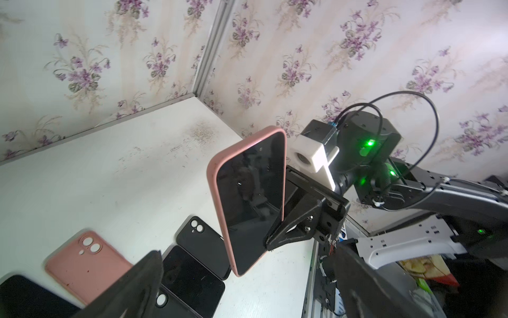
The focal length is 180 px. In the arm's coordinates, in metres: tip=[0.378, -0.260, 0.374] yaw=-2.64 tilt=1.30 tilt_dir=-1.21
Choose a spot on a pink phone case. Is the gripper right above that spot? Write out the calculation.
Pink phone case: pixel (217, 193)
Spot straight below the gripper: below the image
Offset right in the image ≈ -0.021 m
Offset up in the image ≈ 0.039 m
Image right, in the arm's axes = (cos(yaw), sin(yaw)) = (cos(-2.64), sin(-2.64)) = (-0.877, -0.481)
Image up, in the arm's axes = (-sin(yaw), cos(yaw)) = (0.481, -0.877)
Move = offset right * image right + offset up * image up = -0.021 * (-0.877, -0.481) + 0.039 * (0.481, -0.877) = (0.037, -0.024) m
Target = tip + move = (0.378, -0.260) + (0.037, -0.024) = (0.415, -0.284) m
Length of the move = sqrt(0.037^2 + (-0.024)^2) = 0.044 m
Lined up (within 0.02 m)? 0.044 >= 0.02, so no
